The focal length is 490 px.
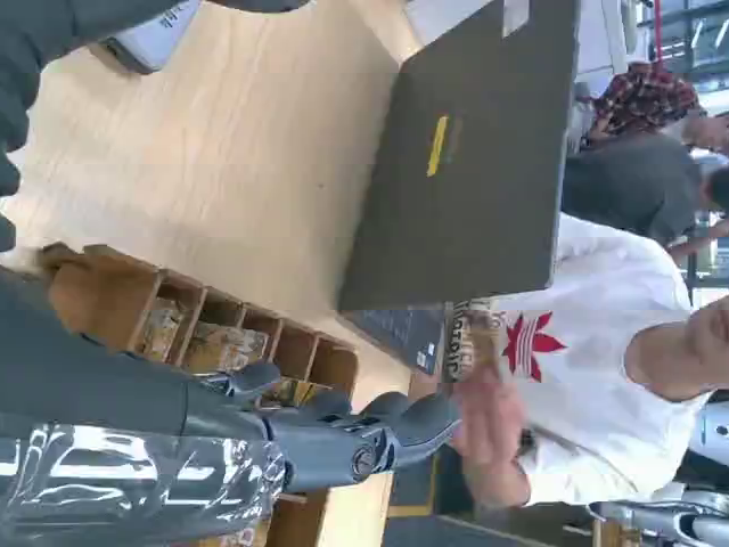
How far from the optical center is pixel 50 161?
29.3cm

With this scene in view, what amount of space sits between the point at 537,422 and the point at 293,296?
555mm

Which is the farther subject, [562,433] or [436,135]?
[562,433]

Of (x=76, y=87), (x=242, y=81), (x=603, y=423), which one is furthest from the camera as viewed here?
(x=603, y=423)

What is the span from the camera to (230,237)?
0.411 meters

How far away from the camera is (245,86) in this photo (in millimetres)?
426

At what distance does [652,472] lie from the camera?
75.2 cm

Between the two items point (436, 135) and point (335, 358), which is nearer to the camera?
point (335, 358)

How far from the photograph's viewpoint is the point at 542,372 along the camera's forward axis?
2.750 feet

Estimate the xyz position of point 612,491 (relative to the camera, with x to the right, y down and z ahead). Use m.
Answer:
(0.381, 0.337, 0.765)

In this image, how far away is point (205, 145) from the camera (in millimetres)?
390

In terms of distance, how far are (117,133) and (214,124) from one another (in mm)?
86

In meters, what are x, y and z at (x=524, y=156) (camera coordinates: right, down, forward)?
(0.129, -0.094, 0.403)

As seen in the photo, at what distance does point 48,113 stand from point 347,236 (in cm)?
32.2

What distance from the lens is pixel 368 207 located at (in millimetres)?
571

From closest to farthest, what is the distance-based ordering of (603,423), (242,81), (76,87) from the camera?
(76,87) → (242,81) → (603,423)

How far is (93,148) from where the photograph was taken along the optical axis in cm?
31.5

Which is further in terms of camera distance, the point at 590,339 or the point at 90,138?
the point at 590,339

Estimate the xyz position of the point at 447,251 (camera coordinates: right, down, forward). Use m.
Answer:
(0.072, -0.019, 0.439)

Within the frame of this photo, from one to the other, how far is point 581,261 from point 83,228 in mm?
770

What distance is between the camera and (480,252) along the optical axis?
0.406m

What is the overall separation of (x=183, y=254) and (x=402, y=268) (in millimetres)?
205

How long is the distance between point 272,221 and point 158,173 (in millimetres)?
122
